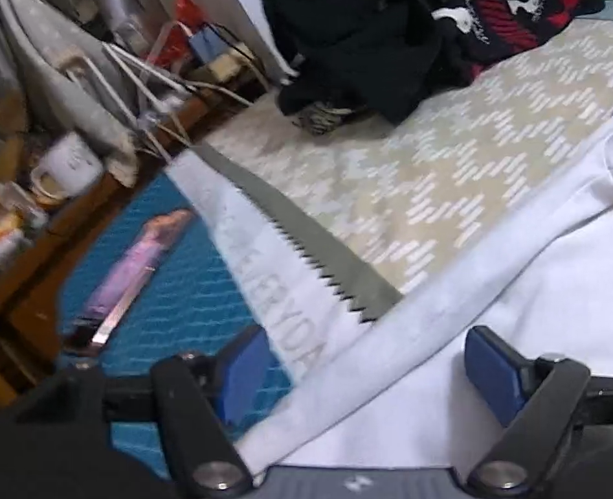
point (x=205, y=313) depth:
28.6 cm
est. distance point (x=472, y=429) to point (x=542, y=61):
25.9 cm
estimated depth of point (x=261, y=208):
35.4 cm
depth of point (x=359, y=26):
31.8 cm
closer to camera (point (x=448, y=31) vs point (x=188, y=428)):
point (x=188, y=428)
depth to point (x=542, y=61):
28.0 cm
